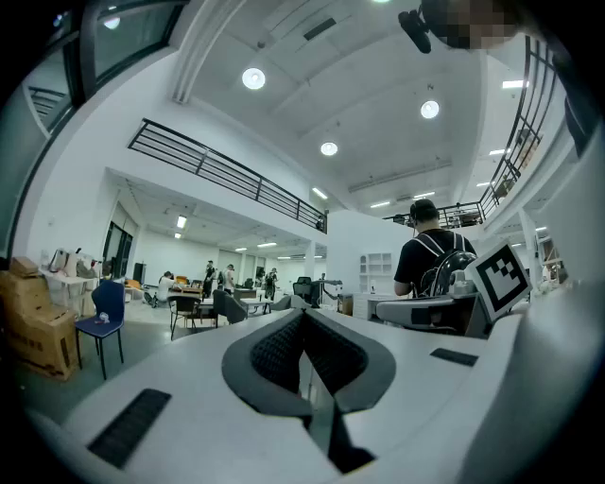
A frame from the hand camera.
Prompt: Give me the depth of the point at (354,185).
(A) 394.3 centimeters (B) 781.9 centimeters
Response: B

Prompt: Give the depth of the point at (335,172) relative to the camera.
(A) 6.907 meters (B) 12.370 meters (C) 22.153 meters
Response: A

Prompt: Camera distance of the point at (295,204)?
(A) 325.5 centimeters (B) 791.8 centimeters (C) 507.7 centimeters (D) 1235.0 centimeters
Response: C

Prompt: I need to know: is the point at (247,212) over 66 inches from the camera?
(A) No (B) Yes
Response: B

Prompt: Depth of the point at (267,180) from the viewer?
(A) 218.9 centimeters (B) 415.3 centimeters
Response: B

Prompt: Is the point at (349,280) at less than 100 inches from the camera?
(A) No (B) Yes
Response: A

